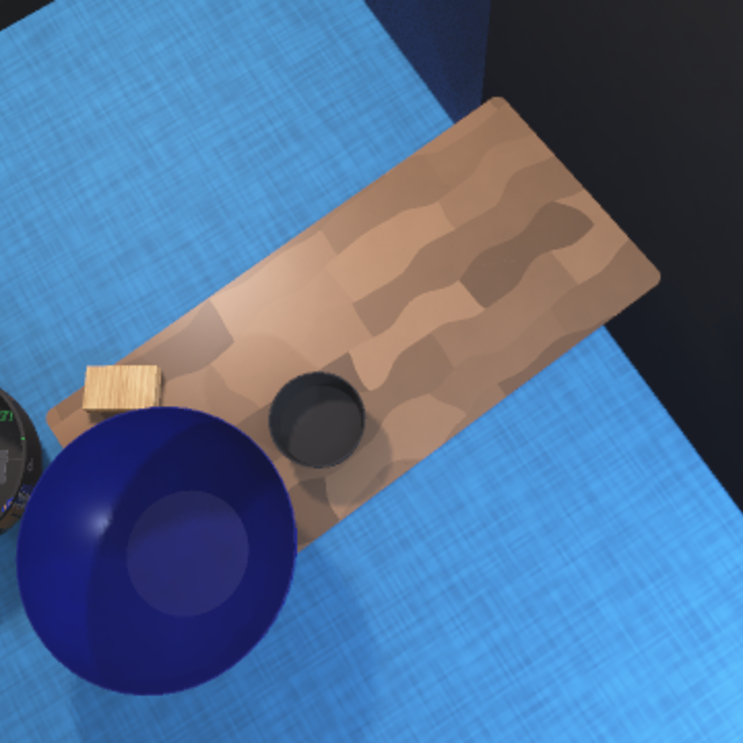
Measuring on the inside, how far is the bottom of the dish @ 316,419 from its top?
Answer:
2.5 cm.
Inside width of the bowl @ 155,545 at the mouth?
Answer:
18.7 cm.
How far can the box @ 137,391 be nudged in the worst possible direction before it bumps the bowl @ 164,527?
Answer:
4.4 cm.
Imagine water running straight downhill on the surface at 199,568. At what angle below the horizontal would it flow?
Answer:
0 deg.
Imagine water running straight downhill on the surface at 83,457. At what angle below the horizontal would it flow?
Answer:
73 deg.
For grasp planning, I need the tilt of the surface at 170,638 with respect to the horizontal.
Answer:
47 deg.
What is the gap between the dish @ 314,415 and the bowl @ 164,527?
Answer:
2.5 cm.
